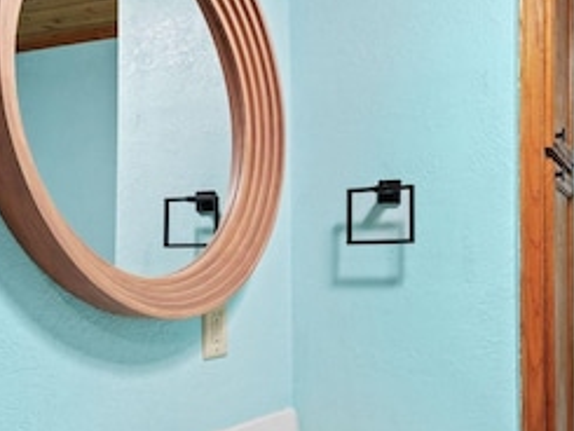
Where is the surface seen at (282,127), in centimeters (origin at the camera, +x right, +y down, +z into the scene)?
(-1, -19, 157)

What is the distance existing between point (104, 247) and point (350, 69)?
0.79 m

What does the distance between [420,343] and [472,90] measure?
1.89 feet

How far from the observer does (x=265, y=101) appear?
1.52 metres

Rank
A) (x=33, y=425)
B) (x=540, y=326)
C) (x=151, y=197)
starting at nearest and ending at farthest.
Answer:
(x=33, y=425)
(x=151, y=197)
(x=540, y=326)

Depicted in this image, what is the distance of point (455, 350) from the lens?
58.4 inches

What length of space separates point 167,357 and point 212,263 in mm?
195

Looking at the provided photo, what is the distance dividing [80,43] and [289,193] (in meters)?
0.66

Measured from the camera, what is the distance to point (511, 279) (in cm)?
145

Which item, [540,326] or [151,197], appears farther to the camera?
[540,326]

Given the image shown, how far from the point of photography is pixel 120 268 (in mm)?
1130

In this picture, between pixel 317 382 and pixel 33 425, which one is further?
pixel 317 382

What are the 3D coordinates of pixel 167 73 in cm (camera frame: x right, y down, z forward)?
(-22, -26, 131)

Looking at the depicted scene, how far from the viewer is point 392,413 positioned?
153cm

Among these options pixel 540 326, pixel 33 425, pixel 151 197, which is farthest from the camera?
pixel 540 326

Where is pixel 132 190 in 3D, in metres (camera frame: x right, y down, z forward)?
(-0.26, -0.04, 1.20)

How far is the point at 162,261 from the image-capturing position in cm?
123

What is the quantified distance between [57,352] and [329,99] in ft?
2.93

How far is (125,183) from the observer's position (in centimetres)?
118

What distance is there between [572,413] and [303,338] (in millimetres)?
882

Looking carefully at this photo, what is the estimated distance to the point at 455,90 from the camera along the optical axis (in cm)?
152

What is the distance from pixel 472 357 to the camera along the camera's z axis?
147 cm

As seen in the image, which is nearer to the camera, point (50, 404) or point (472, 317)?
point (50, 404)
